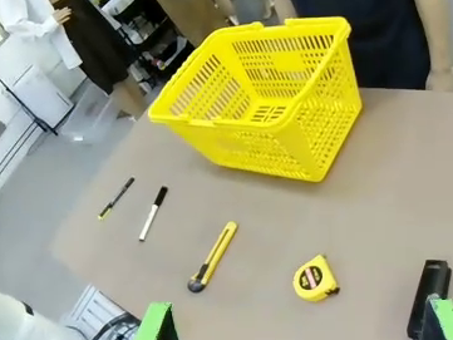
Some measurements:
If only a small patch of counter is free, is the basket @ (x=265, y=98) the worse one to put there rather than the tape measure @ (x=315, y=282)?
Yes
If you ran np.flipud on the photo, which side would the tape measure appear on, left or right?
Right
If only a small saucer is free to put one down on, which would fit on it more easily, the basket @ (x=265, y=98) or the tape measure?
The tape measure
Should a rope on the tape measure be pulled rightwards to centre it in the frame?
No
